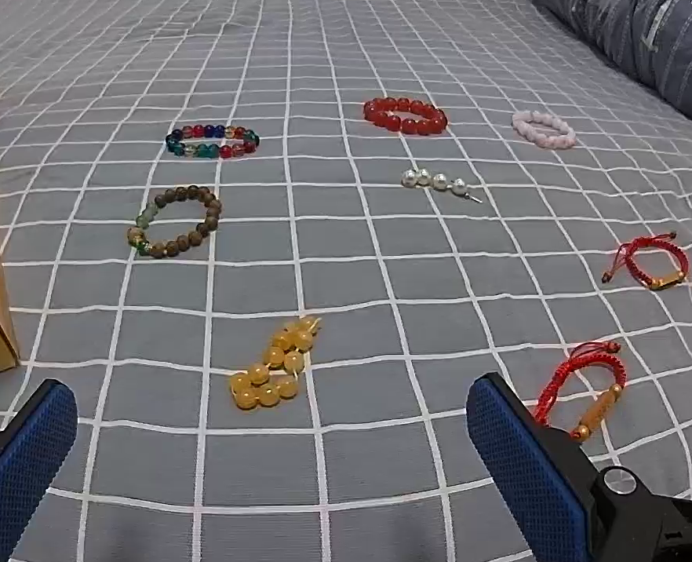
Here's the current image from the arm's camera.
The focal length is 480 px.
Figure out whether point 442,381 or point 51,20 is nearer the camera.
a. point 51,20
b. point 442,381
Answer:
b
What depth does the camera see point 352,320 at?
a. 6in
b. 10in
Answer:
b
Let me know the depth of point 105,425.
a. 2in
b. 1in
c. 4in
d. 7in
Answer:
d
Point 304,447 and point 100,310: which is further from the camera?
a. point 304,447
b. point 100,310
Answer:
b
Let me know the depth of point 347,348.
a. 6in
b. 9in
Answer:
b
